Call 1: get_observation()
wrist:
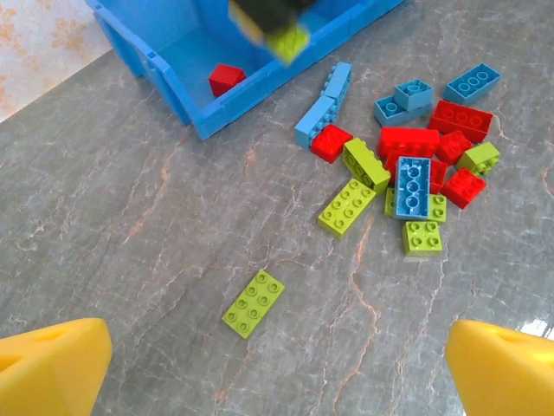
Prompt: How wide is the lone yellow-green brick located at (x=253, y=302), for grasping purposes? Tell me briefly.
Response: Just about 3.1 centimeters.

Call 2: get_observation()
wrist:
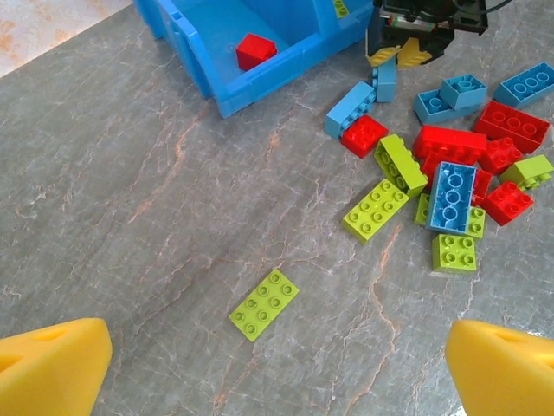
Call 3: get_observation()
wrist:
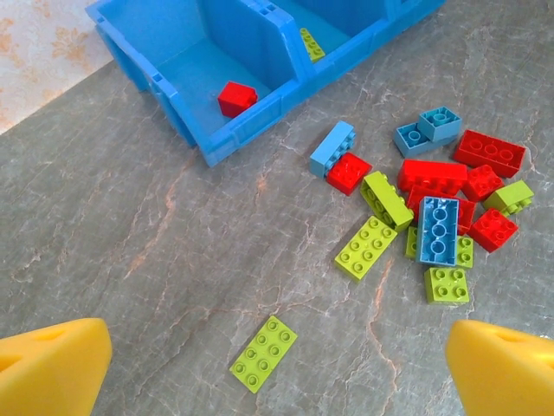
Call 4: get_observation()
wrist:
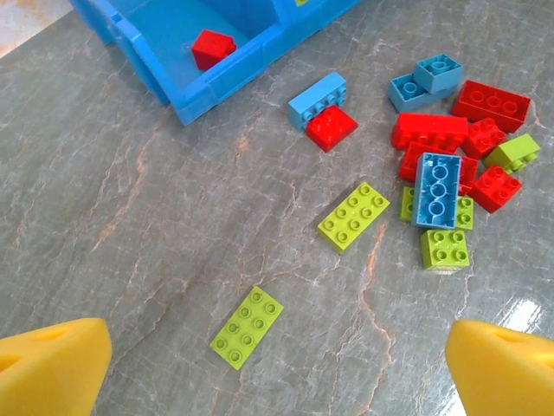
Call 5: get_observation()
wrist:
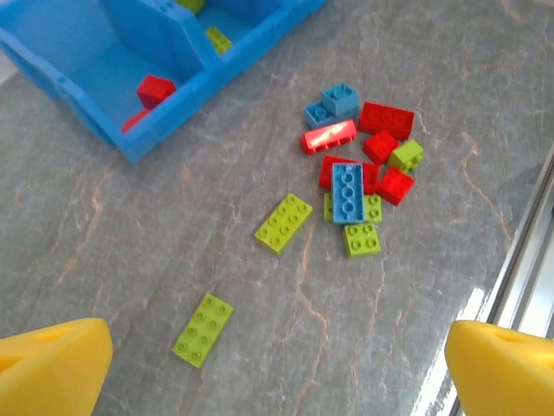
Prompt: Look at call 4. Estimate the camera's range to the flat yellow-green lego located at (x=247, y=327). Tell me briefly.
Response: Maybe 28.9 centimeters.

